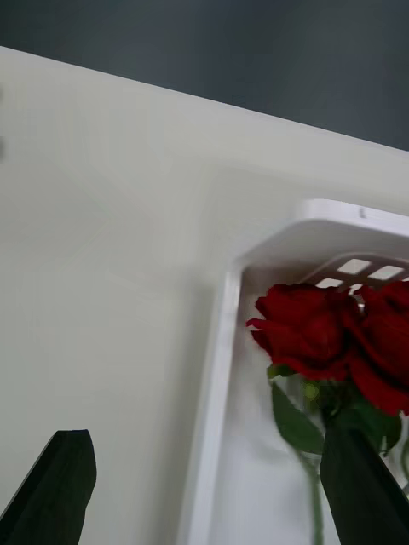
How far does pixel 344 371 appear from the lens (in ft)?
0.75

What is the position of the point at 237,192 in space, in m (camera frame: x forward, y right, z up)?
(0.333, 0.037, 0.080)

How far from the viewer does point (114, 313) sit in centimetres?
28.7

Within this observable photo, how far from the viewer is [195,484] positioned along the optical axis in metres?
0.22

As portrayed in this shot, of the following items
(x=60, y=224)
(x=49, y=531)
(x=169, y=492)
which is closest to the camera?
(x=49, y=531)

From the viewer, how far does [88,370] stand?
0.27 meters

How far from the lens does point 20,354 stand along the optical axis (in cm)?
27.0

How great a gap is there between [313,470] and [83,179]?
1.061ft

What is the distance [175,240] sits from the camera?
1.024 ft

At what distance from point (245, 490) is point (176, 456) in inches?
2.31

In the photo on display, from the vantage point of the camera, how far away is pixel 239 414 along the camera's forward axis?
0.27 meters

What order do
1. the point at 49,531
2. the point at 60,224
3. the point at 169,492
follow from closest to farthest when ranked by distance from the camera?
the point at 49,531
the point at 169,492
the point at 60,224

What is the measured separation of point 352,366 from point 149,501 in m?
0.18

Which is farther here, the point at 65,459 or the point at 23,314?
the point at 23,314

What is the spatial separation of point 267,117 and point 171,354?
10.61 inches

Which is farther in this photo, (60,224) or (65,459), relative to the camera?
(60,224)

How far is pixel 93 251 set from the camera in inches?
11.84

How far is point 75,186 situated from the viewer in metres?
0.32

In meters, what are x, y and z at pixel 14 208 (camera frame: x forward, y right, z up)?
(0.304, -0.170, 0.060)

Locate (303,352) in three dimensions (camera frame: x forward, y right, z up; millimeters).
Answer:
(233, 72, -55)

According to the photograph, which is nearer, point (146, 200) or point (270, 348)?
point (270, 348)

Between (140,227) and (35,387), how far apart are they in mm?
160

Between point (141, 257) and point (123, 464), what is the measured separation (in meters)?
0.17
